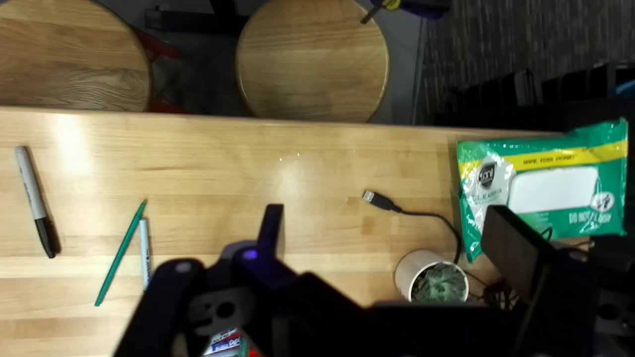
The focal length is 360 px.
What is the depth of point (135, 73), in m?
0.763
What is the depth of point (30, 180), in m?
0.423
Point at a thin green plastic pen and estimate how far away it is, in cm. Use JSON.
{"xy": [140, 211], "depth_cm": 44.9}
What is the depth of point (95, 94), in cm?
75.6
